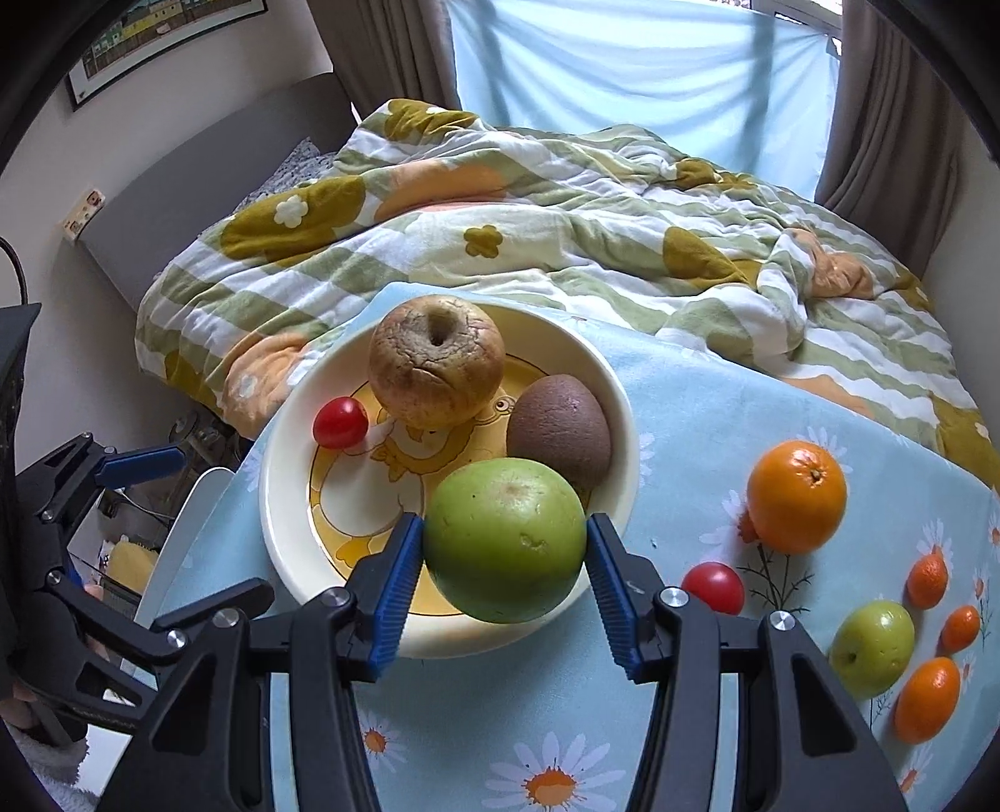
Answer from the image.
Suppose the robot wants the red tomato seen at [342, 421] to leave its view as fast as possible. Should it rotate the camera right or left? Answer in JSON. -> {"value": "right"}
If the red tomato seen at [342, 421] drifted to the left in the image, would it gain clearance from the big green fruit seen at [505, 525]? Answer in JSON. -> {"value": "yes"}
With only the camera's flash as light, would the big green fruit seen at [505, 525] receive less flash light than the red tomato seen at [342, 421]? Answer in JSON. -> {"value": "no"}
